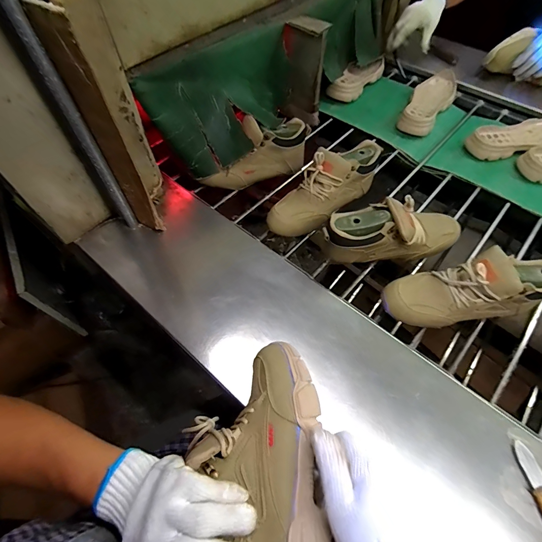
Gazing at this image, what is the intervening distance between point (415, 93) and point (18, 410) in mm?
1073

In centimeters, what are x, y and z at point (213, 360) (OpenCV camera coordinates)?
(-9.0, 14.1, 49.2)

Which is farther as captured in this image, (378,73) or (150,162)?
(378,73)

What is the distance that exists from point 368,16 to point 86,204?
2.955 ft

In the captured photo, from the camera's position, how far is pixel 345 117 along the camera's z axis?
0.88 metres

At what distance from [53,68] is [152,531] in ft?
1.69

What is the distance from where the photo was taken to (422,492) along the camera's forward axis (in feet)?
1.33

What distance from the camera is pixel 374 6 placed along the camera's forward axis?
867mm

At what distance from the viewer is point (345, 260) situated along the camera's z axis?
0.59 m

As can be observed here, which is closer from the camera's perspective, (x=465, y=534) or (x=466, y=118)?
(x=465, y=534)

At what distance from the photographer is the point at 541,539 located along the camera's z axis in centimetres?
37.2

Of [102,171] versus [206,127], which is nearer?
[102,171]

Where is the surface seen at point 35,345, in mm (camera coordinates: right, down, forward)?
(-761, 240, 1017)

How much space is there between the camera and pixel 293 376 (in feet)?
1.22

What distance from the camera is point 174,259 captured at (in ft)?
2.00

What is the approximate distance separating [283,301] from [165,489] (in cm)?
32.1

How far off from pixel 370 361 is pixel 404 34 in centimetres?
95.8

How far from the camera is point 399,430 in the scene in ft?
1.44

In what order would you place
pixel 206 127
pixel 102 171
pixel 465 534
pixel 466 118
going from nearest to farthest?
pixel 465 534
pixel 102 171
pixel 206 127
pixel 466 118

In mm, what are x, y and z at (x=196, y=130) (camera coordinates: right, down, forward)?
(-148, -278, 622)

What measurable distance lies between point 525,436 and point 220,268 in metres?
0.53

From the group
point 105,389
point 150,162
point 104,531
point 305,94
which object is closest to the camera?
point 104,531

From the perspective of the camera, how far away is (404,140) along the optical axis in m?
0.82
